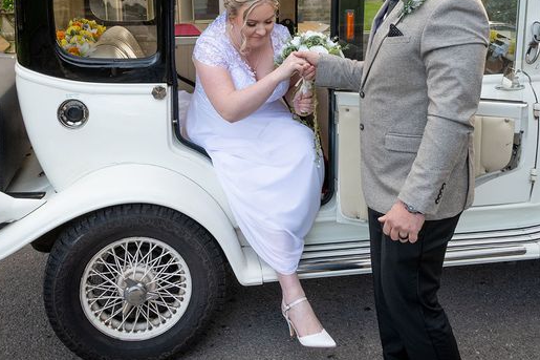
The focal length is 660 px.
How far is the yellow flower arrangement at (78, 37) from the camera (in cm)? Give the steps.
Opposite edges: (92, 19), (68, 54)
Physical size ≈ 20.4 cm
Size in pixels = sqrt((92 - 68)^2 + (54 - 19)^2) = 42 px
Depth = focal length * physical size / size in pixels = 660 * 20.4 / 42 = 320.6 cm
